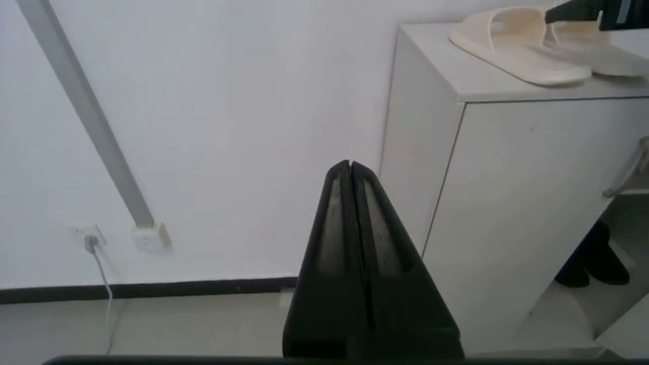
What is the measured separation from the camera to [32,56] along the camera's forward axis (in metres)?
0.510

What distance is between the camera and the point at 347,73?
1.801ft

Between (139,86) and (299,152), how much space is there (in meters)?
0.291

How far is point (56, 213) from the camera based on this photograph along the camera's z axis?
0.720 metres

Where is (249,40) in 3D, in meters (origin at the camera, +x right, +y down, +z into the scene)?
(-0.111, -0.224, 0.510)

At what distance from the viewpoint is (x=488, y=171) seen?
1.142ft

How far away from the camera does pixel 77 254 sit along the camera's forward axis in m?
0.808

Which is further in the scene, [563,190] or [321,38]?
[321,38]

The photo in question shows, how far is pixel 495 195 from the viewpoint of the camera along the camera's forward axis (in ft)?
1.223

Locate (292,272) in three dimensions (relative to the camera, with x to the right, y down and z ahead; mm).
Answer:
(-78, 226, 880)

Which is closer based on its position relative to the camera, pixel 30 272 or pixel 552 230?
pixel 552 230

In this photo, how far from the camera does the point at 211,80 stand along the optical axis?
54.6 centimetres

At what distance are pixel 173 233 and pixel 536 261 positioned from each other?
0.716m

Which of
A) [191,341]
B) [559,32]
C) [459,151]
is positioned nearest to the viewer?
[459,151]

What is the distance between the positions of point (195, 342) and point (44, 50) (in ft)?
2.278

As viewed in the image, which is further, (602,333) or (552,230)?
(602,333)

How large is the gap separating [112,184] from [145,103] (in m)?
0.214

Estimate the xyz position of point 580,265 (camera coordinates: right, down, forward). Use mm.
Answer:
(472, 144, 603)

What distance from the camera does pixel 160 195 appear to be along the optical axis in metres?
0.694

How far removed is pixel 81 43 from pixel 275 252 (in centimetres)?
56.2

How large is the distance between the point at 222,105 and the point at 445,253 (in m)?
0.426

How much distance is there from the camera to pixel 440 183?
1.168ft

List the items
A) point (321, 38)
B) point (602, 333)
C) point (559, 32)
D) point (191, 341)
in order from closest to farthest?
point (559, 32) < point (321, 38) < point (602, 333) < point (191, 341)
